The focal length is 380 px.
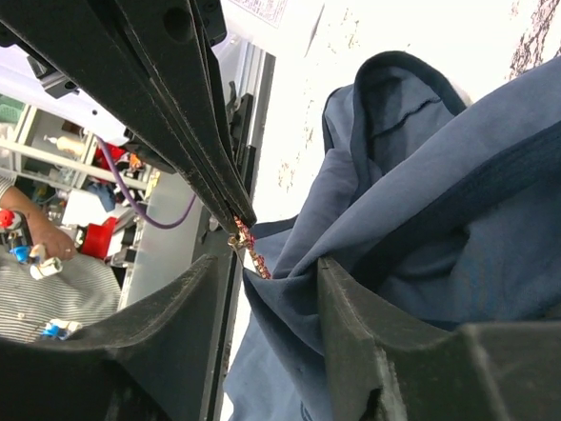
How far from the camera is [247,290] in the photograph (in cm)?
14.7

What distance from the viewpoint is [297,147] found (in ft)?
1.286

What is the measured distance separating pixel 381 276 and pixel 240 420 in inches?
9.78

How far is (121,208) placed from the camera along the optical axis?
2.214 meters

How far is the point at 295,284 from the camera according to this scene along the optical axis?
0.452 feet

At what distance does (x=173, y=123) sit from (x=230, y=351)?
13.14 inches

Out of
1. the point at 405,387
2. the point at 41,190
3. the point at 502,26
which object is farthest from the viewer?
the point at 41,190

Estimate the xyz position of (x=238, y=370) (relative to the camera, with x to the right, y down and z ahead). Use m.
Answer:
(-0.039, 0.147, 0.343)

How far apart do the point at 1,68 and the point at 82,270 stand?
0.784 metres

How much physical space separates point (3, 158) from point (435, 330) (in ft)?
7.949

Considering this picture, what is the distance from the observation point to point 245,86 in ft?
1.870

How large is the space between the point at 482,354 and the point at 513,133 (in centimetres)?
13.6

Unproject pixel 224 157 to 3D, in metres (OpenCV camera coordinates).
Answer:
(-0.020, -0.019, 0.133)

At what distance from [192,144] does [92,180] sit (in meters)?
2.383

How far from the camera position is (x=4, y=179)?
0.956 meters

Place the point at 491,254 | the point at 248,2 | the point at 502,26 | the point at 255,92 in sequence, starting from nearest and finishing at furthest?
the point at 491,254
the point at 502,26
the point at 248,2
the point at 255,92

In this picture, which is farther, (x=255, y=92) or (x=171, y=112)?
(x=255, y=92)

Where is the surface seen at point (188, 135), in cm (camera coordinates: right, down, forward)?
(-3.1, -2.5, 12.4)

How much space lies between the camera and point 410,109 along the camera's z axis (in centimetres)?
25.8

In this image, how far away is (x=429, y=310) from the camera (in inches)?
5.77

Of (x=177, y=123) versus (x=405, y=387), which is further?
(x=177, y=123)

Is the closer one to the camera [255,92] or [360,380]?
[360,380]

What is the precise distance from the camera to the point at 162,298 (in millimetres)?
98
